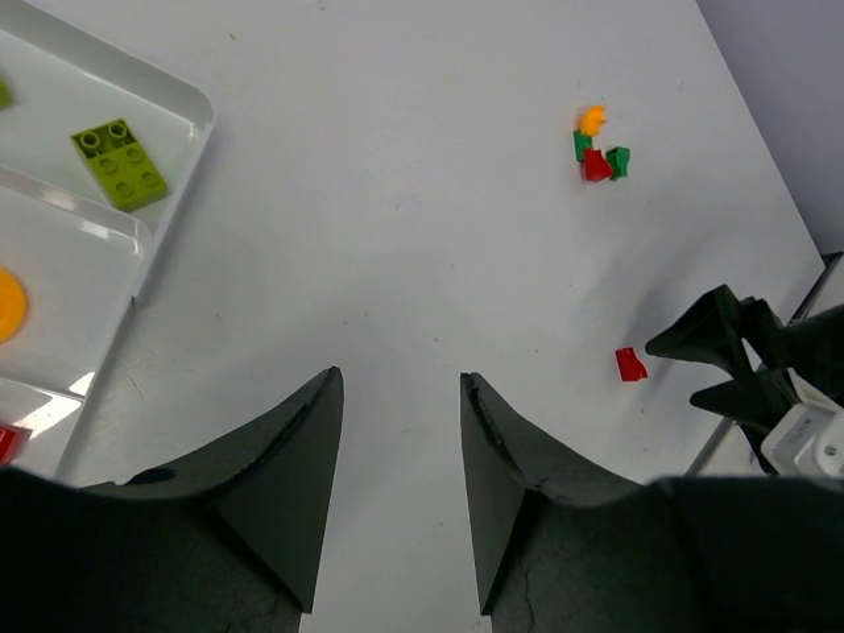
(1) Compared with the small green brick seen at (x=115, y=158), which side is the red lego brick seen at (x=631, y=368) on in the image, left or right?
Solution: Right.
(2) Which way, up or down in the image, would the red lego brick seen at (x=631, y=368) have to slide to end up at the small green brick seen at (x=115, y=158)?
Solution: Up.
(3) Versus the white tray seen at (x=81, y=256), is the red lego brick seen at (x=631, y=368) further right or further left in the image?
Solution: Right.
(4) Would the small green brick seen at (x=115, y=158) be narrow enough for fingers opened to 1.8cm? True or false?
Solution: False.
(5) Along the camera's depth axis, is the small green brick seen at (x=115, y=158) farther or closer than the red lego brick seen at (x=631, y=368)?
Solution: Closer.
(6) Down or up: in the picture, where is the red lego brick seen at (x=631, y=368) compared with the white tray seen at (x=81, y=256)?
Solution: Down.
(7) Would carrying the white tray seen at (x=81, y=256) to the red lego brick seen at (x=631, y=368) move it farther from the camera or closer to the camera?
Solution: Farther.
